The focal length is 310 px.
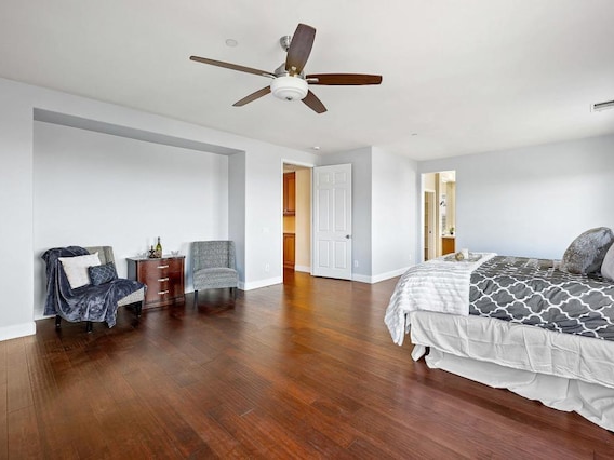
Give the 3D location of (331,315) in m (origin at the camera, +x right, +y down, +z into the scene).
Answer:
(0.32, 1.10, 3.91)

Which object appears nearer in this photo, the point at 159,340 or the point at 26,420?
the point at 26,420

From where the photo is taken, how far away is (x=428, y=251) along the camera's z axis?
28.6ft

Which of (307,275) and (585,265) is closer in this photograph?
(585,265)

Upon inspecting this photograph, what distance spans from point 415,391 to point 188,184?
4.60 metres

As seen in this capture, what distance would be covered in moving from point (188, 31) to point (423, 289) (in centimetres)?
279

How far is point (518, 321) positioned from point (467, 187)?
5.10 meters

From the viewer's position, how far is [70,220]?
13.6 feet

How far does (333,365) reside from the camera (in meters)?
2.56

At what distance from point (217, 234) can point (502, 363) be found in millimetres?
4716

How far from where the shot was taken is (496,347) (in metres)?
2.16

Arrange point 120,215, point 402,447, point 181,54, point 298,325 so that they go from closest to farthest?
point 402,447 < point 181,54 < point 298,325 < point 120,215

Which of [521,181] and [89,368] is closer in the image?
[89,368]

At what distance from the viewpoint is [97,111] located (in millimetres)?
3831

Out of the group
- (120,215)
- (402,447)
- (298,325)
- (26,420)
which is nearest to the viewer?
(402,447)

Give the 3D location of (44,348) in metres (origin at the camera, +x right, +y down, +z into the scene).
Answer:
(-2.51, 1.14, 3.07)

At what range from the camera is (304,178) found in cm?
762

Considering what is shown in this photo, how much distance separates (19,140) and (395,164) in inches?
233

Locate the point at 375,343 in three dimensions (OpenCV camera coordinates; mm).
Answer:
(688, 1132, 2993)

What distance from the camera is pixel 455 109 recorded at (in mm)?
3854

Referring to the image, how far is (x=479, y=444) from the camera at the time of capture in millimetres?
1606

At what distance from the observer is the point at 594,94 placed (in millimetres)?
3329

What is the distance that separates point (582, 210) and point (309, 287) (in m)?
5.08
